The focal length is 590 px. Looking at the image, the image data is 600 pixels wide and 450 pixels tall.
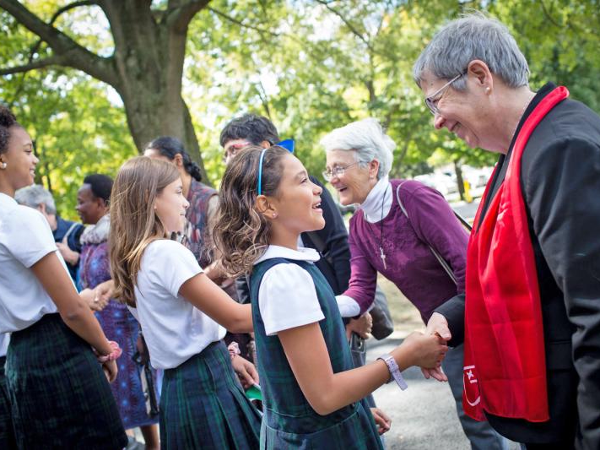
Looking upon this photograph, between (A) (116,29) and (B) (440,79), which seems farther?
(A) (116,29)

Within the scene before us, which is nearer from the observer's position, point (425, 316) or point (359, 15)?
point (425, 316)

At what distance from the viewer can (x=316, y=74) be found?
13.0 m

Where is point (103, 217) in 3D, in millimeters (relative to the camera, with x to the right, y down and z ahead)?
(-1623, -63, 4854)

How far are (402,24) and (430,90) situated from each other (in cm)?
1042

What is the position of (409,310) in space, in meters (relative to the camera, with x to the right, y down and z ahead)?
(1.65, 1.28, 8.85)

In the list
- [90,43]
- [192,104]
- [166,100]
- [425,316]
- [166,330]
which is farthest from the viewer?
[192,104]

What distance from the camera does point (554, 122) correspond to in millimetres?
1629

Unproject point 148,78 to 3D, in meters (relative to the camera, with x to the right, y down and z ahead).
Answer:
(-2.14, -2.07, 8.28)

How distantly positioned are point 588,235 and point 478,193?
3502 centimetres

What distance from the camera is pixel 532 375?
5.50 ft

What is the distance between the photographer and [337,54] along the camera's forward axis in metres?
12.2

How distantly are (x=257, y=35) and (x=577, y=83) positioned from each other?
2078cm

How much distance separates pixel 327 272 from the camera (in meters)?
3.48

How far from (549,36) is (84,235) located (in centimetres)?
913

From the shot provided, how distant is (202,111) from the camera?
2167cm

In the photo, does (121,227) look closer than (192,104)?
Yes

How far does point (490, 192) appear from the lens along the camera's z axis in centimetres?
196

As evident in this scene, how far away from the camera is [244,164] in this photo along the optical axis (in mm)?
2201

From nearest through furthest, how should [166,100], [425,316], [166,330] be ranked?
[166,330], [425,316], [166,100]

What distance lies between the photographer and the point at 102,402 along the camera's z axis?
3.12 m

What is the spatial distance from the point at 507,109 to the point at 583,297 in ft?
2.29

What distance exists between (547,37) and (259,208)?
401 inches
